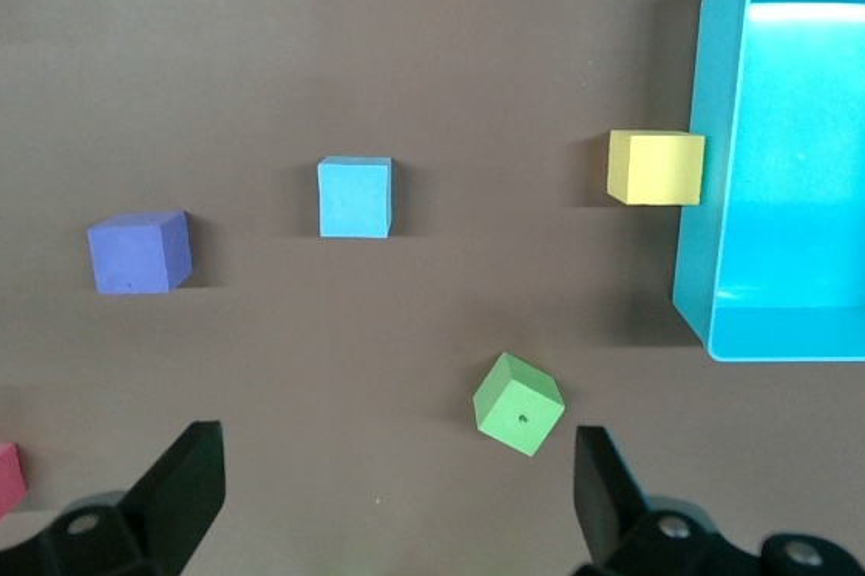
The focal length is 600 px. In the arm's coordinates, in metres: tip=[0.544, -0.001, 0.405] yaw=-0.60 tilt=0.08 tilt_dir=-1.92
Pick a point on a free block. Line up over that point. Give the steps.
Free block: at (139, 250)
Spot straight below the gripper: (419, 201)
Offset right in the image: about -0.241 m
Offset up in the image: about -0.029 m
Image right, in the arm's axes = (cos(yaw), sin(yaw)) = (cos(-0.60), sin(-0.60)) = (0.825, -0.565)
Image up, in the arm's axes = (-sin(yaw), cos(yaw)) = (0.565, 0.825)
Move = offset right * image right + offset up * image up = -0.241 * (0.825, -0.565) + (-0.029) * (0.565, 0.825) = (-0.215, 0.112) m
Target = tip + move = (0.544, -0.001) + (-0.215, 0.112) = (0.329, 0.111) m
Length of the move = sqrt((-0.215)^2 + 0.112^2) = 0.242 m
Lined up before moving (within 0.02 m)? 0.242 >= 0.02, so no
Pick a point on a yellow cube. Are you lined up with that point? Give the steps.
Yellow cube: at (654, 166)
Spot straight below the gripper: (419, 201)
Offset right in the image: about 0.199 m
Offset up in the image: about 0.038 m
Image right, in the arm's axes = (cos(yaw), sin(yaw)) = (cos(-0.60), sin(-0.60)) = (0.825, -0.565)
Image up, in the arm's axes = (-sin(yaw), cos(yaw)) = (0.565, 0.825)
Move = offset right * image right + offset up * image up = 0.199 * (0.825, -0.565) + 0.038 * (0.565, 0.825) = (0.186, -0.081) m
Target = tip + move = (0.544, -0.001) + (0.186, -0.081) = (0.730, -0.082) m
Length of the move = sqrt(0.186^2 + (-0.081)^2) = 0.203 m
Lined up (within 0.02 m)? 0.203 >= 0.02, so no
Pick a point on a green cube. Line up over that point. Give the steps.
Green cube: at (518, 400)
Spot straight below the gripper: (419, 201)
Offset right in the image: about 0.088 m
Offset up in the image: about -0.178 m
Image right, in the arm's axes = (cos(yaw), sin(yaw)) = (cos(-0.60), sin(-0.60)) = (0.825, -0.565)
Image up, in the arm's axes = (-sin(yaw), cos(yaw)) = (0.565, 0.825)
Move = offset right * image right + offset up * image up = 0.088 * (0.825, -0.565) + (-0.178) * (0.565, 0.825) = (-0.028, -0.197) m
Target = tip + move = (0.544, -0.001) + (-0.028, -0.197) = (0.516, -0.198) m
Length of the move = sqrt((-0.028)^2 + (-0.197)^2) = 0.199 m
Lined up before moving (within 0.02 m)? 0.199 >= 0.02, so no
